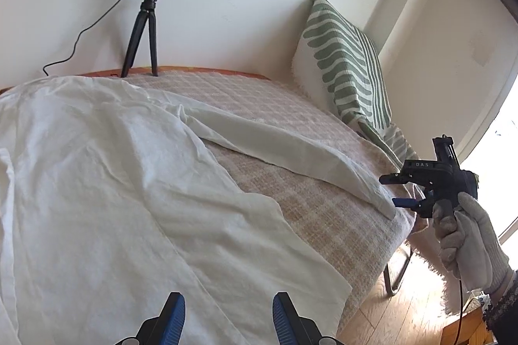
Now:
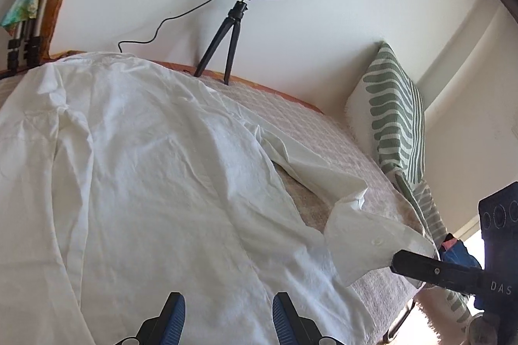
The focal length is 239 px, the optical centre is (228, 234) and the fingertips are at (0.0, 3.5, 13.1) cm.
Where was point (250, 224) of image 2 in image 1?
[170, 208]
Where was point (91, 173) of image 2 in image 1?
[13, 202]
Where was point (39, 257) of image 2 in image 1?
out of view
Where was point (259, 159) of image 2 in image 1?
[184, 139]
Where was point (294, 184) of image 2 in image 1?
[230, 155]
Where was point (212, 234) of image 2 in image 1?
[129, 228]
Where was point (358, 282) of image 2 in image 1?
[322, 242]
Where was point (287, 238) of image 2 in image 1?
[217, 212]
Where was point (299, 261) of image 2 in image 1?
[233, 234]
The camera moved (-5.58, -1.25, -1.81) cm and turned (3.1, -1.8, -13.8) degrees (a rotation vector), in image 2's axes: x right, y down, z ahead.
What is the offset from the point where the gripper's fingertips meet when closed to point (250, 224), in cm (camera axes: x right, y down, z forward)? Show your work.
Same point in image 1: (170, 208)
Lens distortion: small
Without the rotation = (170, 208) rotated by (-3.1, 1.8, 13.8) degrees = (184, 209)
Shift in x = 184 - 250 = -66 px
Pixels from centre = 184 - 228 = -44 px
Depth = (focal length * move right - pixels from centre * move ahead) / shift = (239 * (-5.58) - (-44) * (-1.81)) / (-66) = (-1333.62 - 79.64) / (-66) = -1413.26 / (-66) = 21.4 cm
Right of the camera = (x - centre x) * depth / focal length = (250 - 228) * 21.4 / 239 = 2.0 cm
Down from the camera = (y - centre y) * depth / focal length = (224 - 234) * 21.4 / 239 = -0.9 cm
Offset = (right, down, depth) - fingertips = (2.0, -0.9, 21.4) - (0.0, 3.5, 13.1) = (2.0, -4.4, 8.3) cm
Between the fingers? no
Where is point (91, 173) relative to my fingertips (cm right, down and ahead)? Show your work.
Same point in image 1: (13, 202)
Lens distortion: too large to triangulate
Depth: about 16.3 cm
Right of the camera: about -10.9 cm
Down from the camera: about -4.9 cm
Offset = (right, down, depth) - fingertips = (-10.9, -4.9, 16.3) - (0.0, 3.5, 13.1) = (-10.9, -8.4, 3.2) cm
Between the fingers? no
